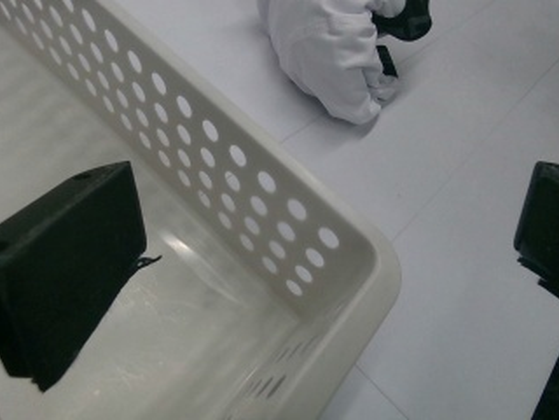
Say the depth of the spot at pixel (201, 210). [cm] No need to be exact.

20 cm

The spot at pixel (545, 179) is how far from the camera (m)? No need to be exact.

0.07 m

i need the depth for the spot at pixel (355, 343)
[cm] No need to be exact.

10 cm

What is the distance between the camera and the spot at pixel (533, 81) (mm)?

334 mm

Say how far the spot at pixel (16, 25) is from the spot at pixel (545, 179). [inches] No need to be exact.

11 in

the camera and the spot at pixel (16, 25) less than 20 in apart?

yes

